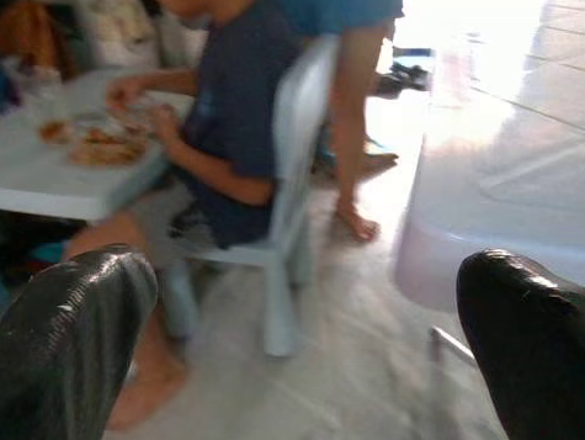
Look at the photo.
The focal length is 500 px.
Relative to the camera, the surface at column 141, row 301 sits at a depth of 0.096 metres.
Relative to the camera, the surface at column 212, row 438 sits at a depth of 0.930 metres.
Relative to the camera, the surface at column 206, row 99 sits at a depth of 0.875 metres.
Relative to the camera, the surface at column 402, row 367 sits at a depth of 1.053 metres.
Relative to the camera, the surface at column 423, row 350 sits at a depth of 1.095 metres.
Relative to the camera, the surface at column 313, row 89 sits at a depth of 0.875 metres.
